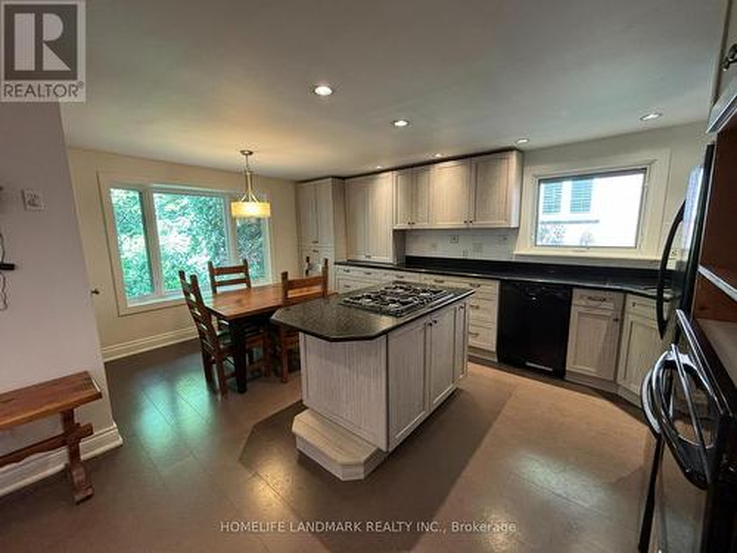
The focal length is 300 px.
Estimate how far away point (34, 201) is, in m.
1.700
